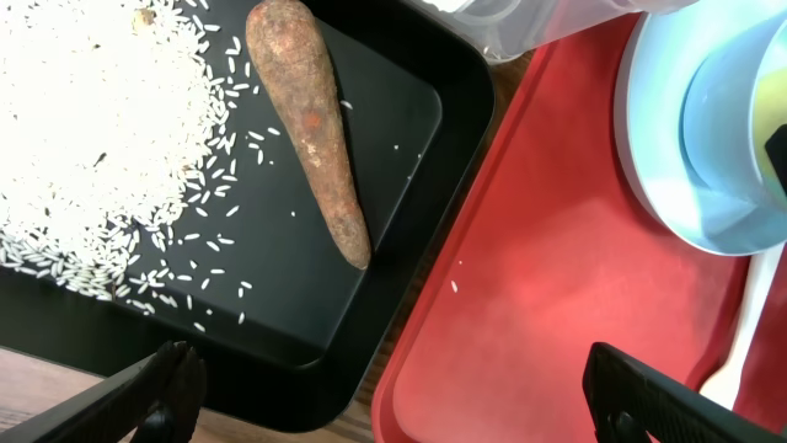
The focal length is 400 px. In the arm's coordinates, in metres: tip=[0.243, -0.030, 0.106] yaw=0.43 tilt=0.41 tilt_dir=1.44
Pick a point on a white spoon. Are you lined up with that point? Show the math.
White spoon: at (719, 388)
Going straight down, the gripper lands at: (341, 262)
Gap right in the picture ≈ 0.260 m
Gap up in the picture ≈ -0.096 m
Picture right, in the arm's axes = (cos(yaw), sin(yaw)) = (cos(0.43), sin(0.43)) = (0.909, 0.417)
Picture up, in the arm's axes = (-sin(yaw), cos(yaw)) = (-0.417, 0.909)
Move = gap right × picture right + gap up × picture up = 0.260 × (0.909, 0.417) + (-0.096) × (-0.417, 0.909) = (0.276, 0.021) m
Target = tip + move = (0.243, -0.030) + (0.276, 0.021) = (0.519, -0.009) m
Distance to move = √(0.276² + 0.021²) = 0.277 m
Lined up (within 0.02 m)? 0.277 ≥ 0.02, so no
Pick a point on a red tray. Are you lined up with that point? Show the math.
Red tray: at (563, 275)
Going straight down, the gripper lands at: (341, 262)
Gap right in the picture ≈ 0.135 m
Gap up in the picture ≈ -0.012 m
Picture right, in the arm's axes = (cos(yaw), sin(yaw)) = (cos(0.43), sin(0.43)) = (0.909, 0.417)
Picture up, in the arm's axes = (-sin(yaw), cos(yaw)) = (-0.417, 0.909)
Move = gap right × picture right + gap up × picture up = 0.135 × (0.909, 0.417) + (-0.012) × (-0.417, 0.909) = (0.128, 0.045) m
Target = tip + move = (0.243, -0.030) + (0.128, 0.045) = (0.371, 0.015) m
Distance to move = √(0.128² + 0.045²) = 0.136 m
Lined up (within 0.02 m)? 0.136 ≥ 0.02, so no
